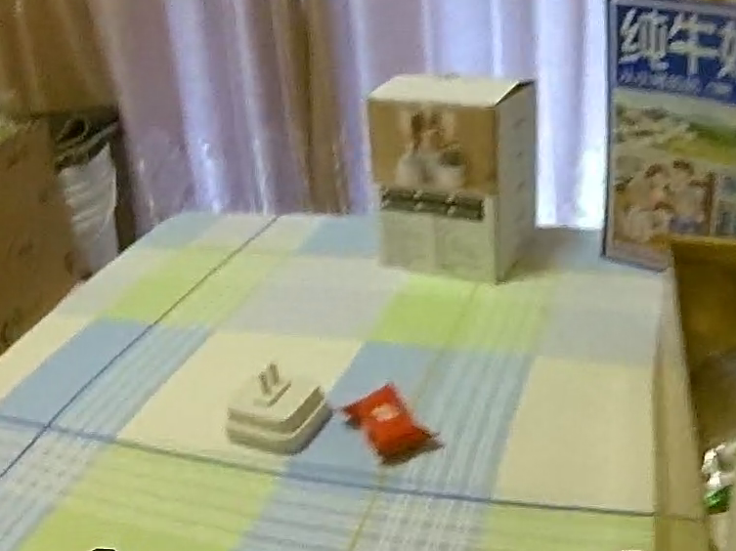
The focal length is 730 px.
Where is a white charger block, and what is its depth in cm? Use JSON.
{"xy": [275, 420], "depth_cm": 50.5}
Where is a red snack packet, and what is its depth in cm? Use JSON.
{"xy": [390, 423], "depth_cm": 50.3}
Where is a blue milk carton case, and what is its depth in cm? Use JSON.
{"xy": [716, 131], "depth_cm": 58.5}
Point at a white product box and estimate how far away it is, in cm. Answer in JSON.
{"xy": [452, 176], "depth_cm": 65.8}
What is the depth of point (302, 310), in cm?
69.2
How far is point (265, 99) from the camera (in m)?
1.61
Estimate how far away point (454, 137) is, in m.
0.64
